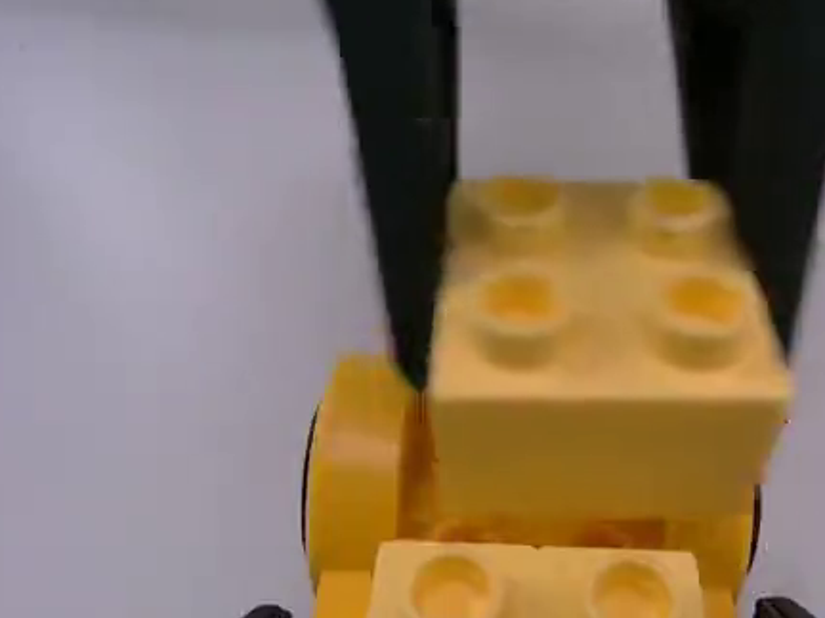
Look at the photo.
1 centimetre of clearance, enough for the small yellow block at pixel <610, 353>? No
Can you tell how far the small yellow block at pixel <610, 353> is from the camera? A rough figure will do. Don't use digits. Seven centimetres
